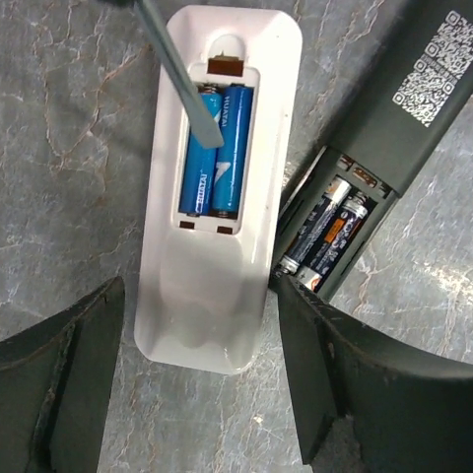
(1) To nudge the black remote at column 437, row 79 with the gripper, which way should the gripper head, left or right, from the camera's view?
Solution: right
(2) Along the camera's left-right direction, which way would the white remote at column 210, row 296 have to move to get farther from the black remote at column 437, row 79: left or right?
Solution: left
